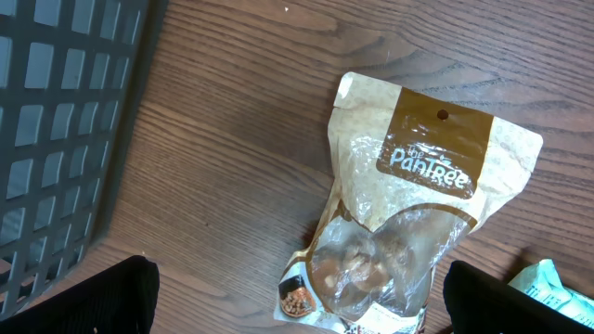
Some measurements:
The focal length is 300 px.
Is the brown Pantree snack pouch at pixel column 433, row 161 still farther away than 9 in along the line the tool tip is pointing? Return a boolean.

False

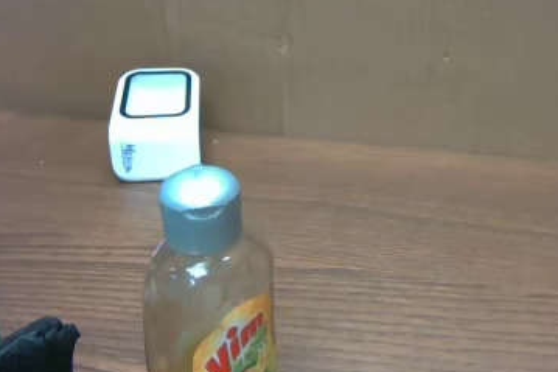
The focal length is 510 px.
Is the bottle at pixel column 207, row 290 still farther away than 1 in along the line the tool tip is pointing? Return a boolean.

True

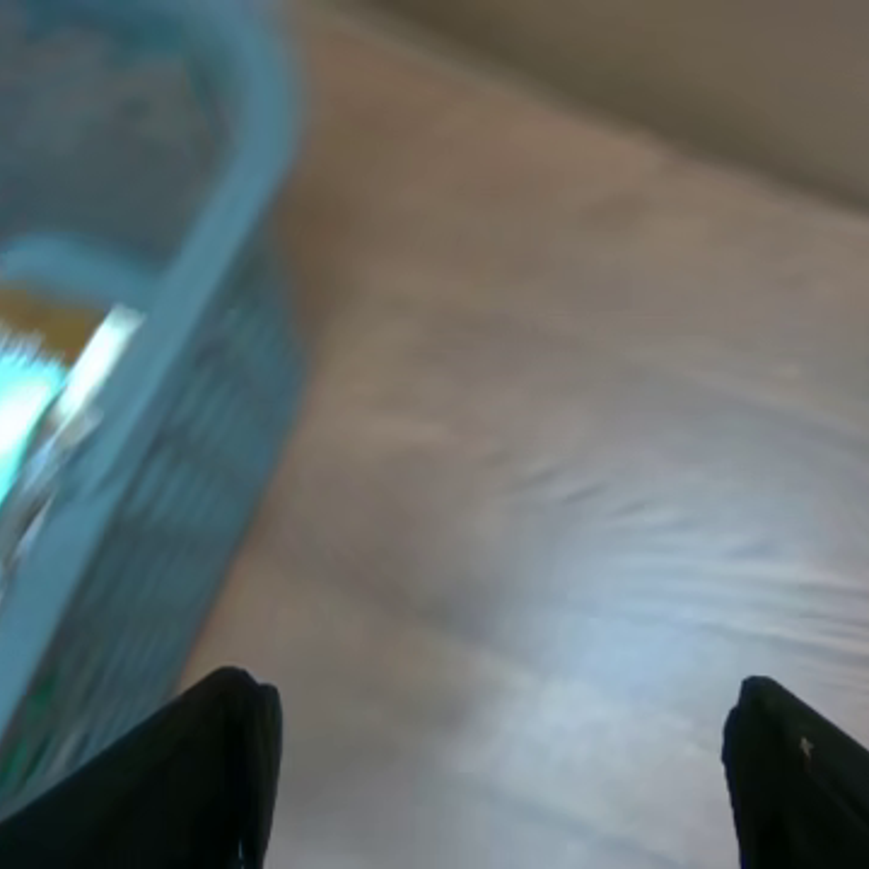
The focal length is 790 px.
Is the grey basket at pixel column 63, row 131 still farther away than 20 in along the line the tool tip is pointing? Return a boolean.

False

